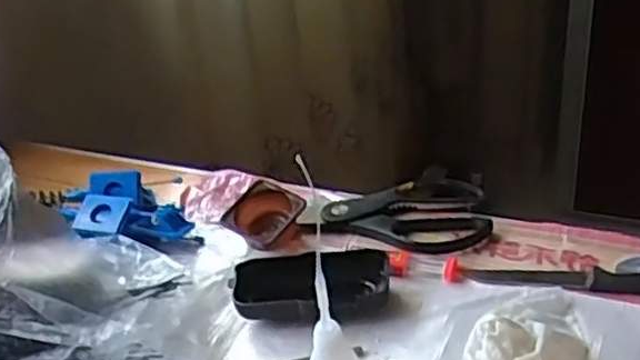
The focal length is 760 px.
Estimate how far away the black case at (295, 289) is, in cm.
52.8
